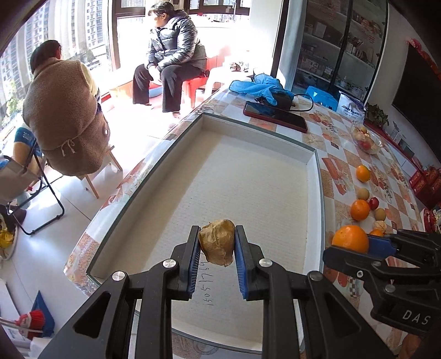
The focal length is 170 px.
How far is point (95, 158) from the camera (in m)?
0.638
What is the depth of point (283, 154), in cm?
27.9
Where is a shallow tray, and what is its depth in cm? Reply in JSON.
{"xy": [316, 171], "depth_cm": 23.0}
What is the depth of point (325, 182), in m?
0.251
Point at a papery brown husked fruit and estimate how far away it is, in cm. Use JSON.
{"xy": [217, 242], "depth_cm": 10.3}
